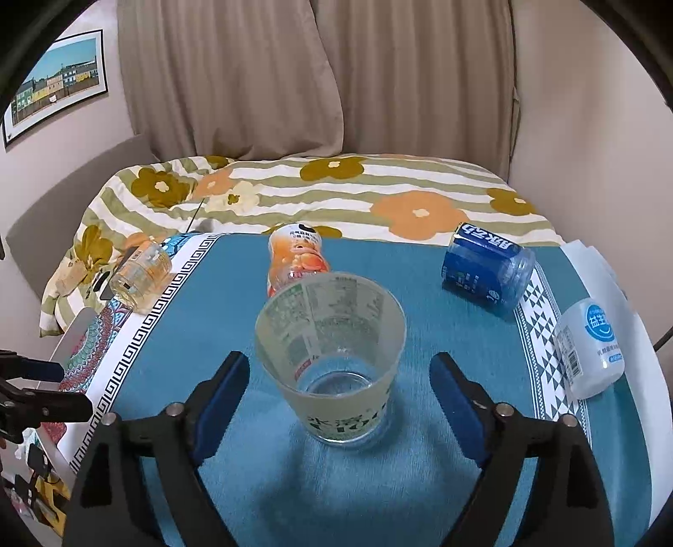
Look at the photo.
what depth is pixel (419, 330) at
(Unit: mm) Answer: 222 mm
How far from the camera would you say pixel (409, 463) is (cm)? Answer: 14.2 cm
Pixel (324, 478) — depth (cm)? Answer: 14.0 cm
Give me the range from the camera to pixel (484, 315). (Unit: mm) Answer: 225 mm
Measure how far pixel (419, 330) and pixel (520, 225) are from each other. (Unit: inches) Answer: 25.8 in
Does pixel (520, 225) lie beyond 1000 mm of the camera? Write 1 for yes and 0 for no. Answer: 0
